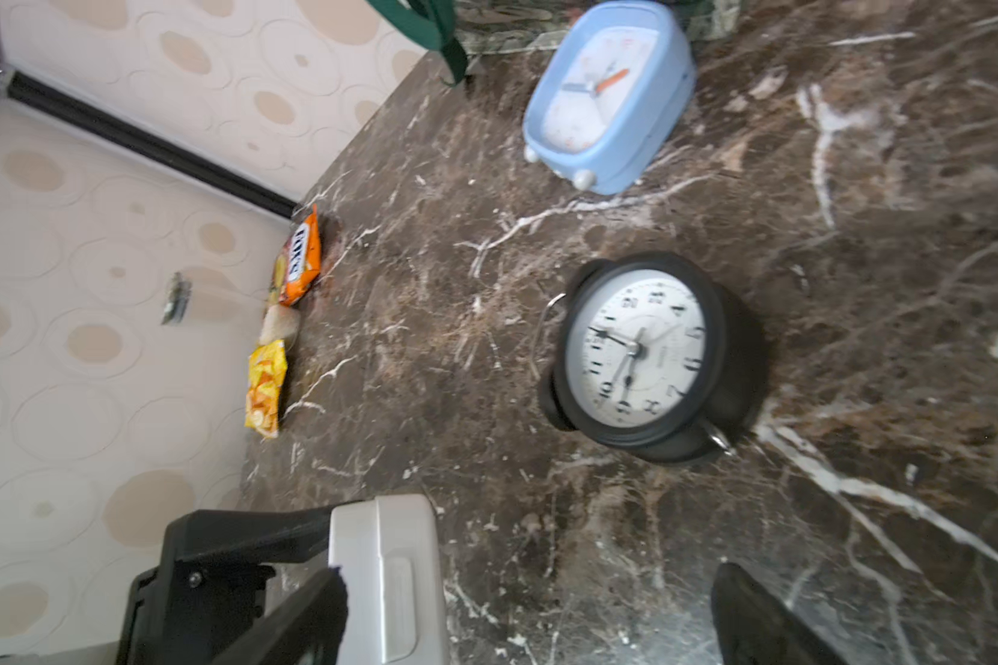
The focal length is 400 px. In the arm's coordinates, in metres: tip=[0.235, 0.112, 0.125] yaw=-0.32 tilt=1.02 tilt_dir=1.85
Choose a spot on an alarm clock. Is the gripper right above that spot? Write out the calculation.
Alarm clock: pixel (615, 86)
Where the gripper would land: (711, 549)
Error right in the image ≈ -0.010 m
Error up in the image ≈ 0.227 m
Image right, in the arm's axes = (cos(yaw), sin(yaw)) = (cos(-0.32), sin(-0.32)) = (0.949, -0.315)
Image up, in the arm's axes = (-sin(yaw), cos(yaw)) = (0.315, 0.949)
Move = error right * image right + error up * image up = -0.010 * (0.949, -0.315) + 0.227 * (0.315, 0.949) = (0.062, 0.219) m
Goal = tip + move = (0.235, 0.112) + (0.062, 0.219) = (0.297, 0.331) m
Length of the move = sqrt(0.062^2 + 0.219^2) = 0.228 m
Lined up (within 0.02 m)? 0.228 >= 0.02, so no
